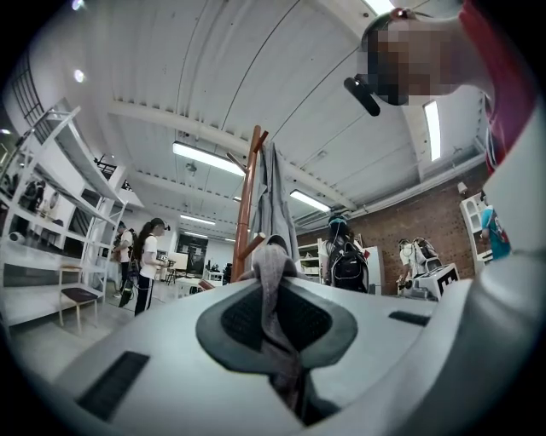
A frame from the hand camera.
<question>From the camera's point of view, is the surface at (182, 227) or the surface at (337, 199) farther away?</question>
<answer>The surface at (182, 227).</answer>
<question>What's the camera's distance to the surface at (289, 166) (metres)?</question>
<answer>2.21 meters.</answer>
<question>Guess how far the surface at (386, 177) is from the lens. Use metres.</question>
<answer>2.26 meters.</answer>
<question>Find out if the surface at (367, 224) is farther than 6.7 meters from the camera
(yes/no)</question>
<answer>No.</answer>
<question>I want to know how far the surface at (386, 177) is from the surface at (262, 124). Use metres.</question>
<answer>2.81 meters.</answer>
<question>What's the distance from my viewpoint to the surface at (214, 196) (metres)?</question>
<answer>3.18 meters.</answer>
